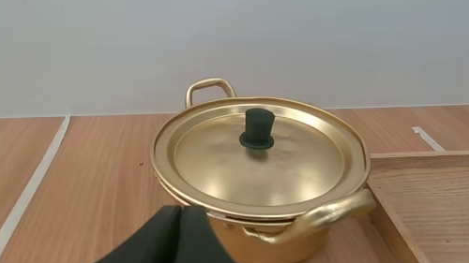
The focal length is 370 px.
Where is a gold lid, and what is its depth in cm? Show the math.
Location: (316, 162)
Edge pixels: (162, 130), (361, 187)
Span in the image = √((361 − 162)² + (187 − 130)²) = 207 px
Physical span ≈ 16.5 cm
Depth = focal length × physical span / span in the image = 370 × 16.5 / 207 = 29.5 cm
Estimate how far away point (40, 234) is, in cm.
30.8
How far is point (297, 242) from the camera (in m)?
0.251
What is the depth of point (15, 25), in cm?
42.8
